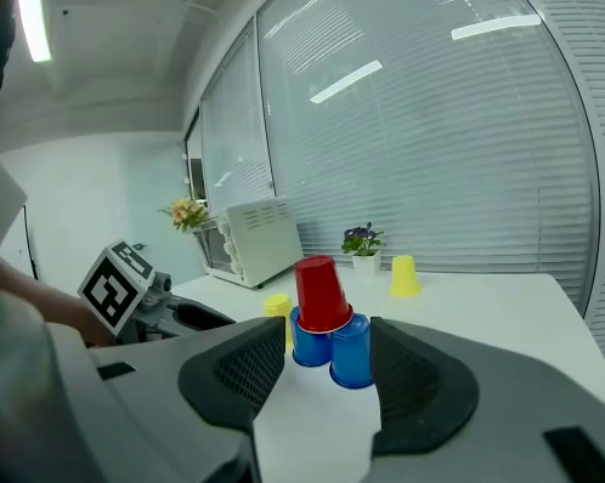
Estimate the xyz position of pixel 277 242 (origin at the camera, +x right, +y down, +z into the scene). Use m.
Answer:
(-0.085, 0.003, 0.629)

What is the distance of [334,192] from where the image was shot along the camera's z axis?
62.1cm

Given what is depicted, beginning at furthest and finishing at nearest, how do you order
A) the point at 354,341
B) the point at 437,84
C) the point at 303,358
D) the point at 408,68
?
the point at 408,68 → the point at 437,84 → the point at 303,358 → the point at 354,341

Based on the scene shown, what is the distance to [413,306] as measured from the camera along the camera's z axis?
314 mm

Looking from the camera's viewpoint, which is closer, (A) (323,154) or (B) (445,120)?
(B) (445,120)

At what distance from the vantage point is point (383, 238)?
53.1 cm

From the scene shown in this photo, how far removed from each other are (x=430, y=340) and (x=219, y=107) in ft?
5.530

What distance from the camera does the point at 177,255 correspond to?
2.157 meters

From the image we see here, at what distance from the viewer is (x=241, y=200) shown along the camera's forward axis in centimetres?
111.6

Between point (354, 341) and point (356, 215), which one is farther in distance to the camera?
point (356, 215)

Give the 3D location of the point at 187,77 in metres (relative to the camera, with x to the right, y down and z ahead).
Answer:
(-1.617, -2.124, 1.727)

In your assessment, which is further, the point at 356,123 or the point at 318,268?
the point at 356,123

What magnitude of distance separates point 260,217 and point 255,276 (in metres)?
0.182

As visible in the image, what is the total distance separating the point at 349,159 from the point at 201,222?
0.550 m

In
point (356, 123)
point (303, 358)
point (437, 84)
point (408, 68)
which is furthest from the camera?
point (356, 123)

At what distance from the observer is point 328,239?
0.698m

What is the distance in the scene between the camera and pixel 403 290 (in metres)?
0.357

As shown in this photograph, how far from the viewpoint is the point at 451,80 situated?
10.31 inches

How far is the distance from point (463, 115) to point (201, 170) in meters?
2.760

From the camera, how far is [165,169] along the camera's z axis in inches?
79.14

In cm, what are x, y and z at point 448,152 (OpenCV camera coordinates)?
(35.4, -21.6, 33.3)

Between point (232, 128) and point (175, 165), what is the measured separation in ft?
5.324

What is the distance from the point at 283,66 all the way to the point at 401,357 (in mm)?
1021
